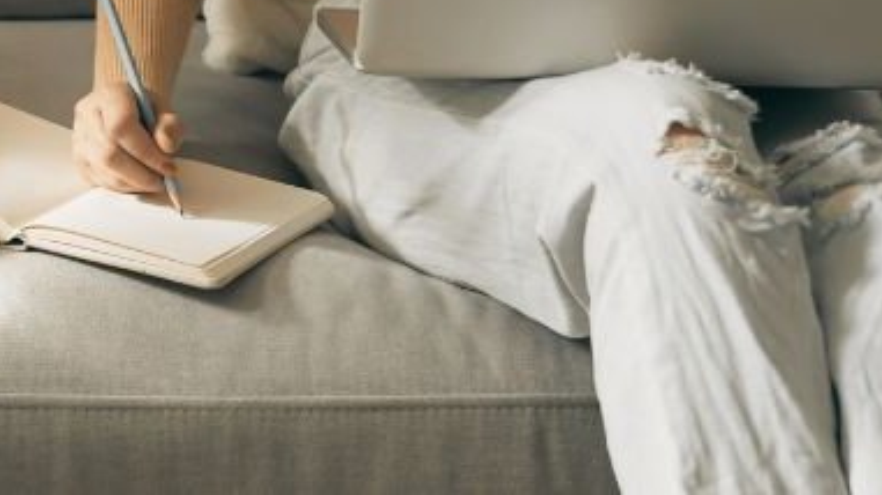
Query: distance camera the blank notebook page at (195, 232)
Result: 6ft
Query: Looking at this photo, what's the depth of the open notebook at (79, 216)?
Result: 6ft
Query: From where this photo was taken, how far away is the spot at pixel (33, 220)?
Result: 7ft
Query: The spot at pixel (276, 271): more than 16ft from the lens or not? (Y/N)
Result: N
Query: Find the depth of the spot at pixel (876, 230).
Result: 6ft
